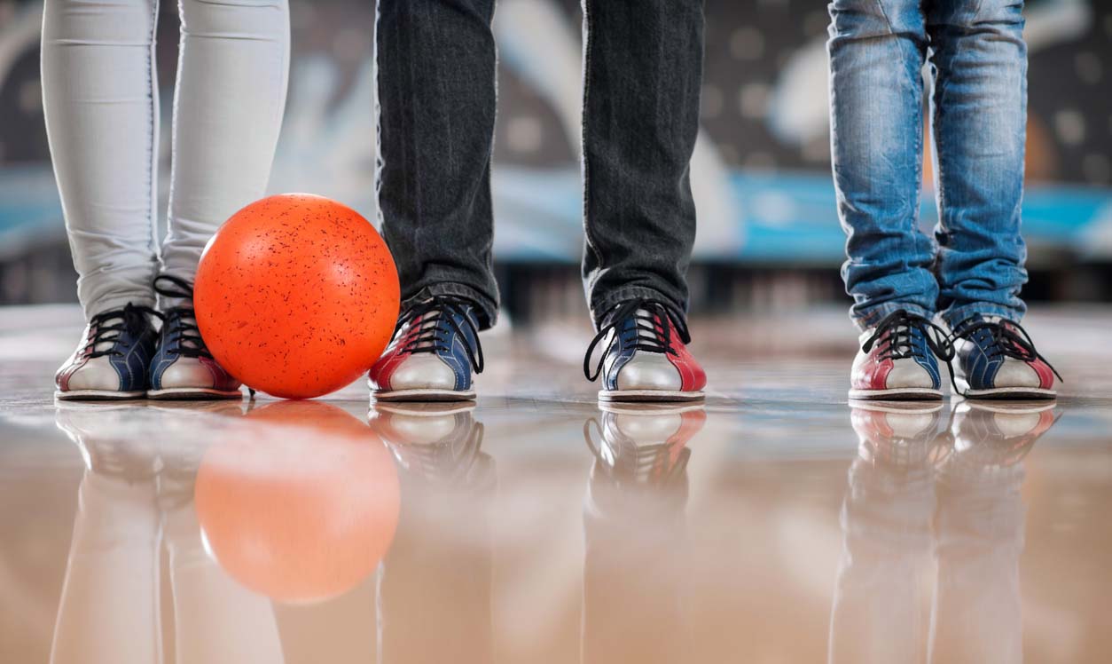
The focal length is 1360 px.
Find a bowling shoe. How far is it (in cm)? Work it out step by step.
Position in the image: (184, 352)
Endpoints: (163, 274), (198, 399)
Size in pixels = sqrt((198 - 163)^2 + (399 - 274)^2) = 130 px
Actual size: about 14.3 cm
Depth = focal length * actual size / size in pixels = 1360 * 14.3 / 130 = 149.6 cm
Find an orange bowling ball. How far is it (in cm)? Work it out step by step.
Position in the image: (296, 294)
Endpoints: (202, 332), (392, 258)
Size in pixels = sqrt((392 - 202)^2 + (332 - 258)^2) = 204 px
Actual size: about 21.1 cm
Depth = focal length * actual size / size in pixels = 1360 * 21.1 / 204 = 140.7 cm
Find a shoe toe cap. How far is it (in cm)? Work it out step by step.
Position in the image: (423, 375)
Endpoints: (390, 375), (455, 374)
Size in pixels = sqrt((455 - 390)^2 + (375 - 374)^2) = 65 px
Actual size: about 6.9 cm
Depth = focal length * actual size / size in pixels = 1360 * 6.9 / 65 = 144.4 cm
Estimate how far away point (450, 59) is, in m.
1.525
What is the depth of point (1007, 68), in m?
1.579
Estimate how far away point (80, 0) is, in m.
1.512
